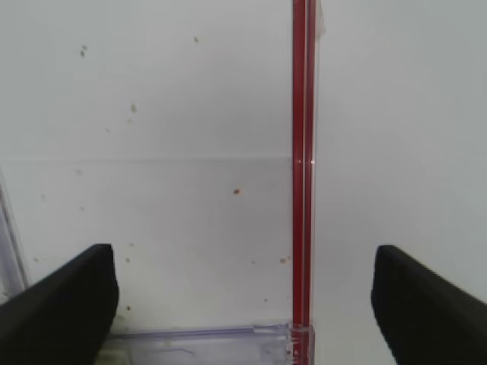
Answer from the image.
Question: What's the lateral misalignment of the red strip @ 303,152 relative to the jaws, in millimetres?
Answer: 31 millimetres right

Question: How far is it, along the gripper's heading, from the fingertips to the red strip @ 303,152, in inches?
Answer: 3.4 inches

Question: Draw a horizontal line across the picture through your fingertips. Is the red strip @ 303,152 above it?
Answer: yes

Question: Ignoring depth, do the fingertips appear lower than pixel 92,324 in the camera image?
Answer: no

